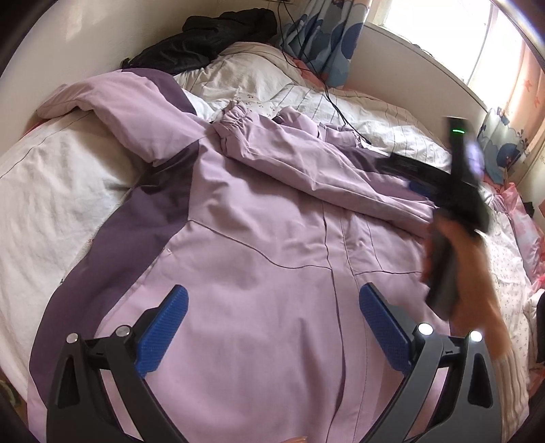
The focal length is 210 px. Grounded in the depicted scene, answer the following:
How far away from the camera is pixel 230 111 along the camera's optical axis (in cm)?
28.0

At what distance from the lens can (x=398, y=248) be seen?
0.249 meters

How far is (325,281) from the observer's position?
199 mm

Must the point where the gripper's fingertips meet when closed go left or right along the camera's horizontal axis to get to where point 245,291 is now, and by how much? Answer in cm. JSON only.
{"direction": "left", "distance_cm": 2.6}

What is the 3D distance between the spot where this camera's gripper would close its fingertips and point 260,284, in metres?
0.077

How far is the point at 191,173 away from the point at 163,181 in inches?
1.56

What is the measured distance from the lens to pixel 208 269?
197mm

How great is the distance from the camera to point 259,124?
1.011ft

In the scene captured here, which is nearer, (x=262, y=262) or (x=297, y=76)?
(x=262, y=262)

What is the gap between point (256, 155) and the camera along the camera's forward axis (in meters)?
0.275

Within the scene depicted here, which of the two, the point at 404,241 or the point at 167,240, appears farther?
the point at 404,241

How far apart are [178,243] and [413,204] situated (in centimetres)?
36.6

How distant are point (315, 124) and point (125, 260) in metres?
0.433

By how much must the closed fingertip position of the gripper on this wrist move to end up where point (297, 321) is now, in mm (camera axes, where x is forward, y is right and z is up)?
(14, 19, -35)

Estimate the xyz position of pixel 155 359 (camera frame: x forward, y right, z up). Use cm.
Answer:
(6.5, -4.9, -5.5)

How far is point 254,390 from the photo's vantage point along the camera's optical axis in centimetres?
10.9

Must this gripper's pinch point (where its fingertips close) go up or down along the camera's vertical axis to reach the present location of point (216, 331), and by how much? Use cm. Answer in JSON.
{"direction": "down", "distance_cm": 4.4}

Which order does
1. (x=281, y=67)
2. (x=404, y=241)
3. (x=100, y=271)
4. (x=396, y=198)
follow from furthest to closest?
(x=281, y=67) > (x=396, y=198) > (x=404, y=241) > (x=100, y=271)

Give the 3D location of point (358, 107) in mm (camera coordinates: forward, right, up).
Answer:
(670, 331, 466)

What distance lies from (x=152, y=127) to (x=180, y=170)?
0.222 ft

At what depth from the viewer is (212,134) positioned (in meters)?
0.263

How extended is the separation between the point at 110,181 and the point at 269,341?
0.799 feet

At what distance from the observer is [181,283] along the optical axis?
18.1cm

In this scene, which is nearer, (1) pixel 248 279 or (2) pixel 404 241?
(1) pixel 248 279

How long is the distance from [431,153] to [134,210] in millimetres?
910

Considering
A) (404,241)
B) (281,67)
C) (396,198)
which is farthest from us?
(281,67)

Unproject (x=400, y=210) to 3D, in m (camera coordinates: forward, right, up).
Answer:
(0.276, 0.193, 0.026)
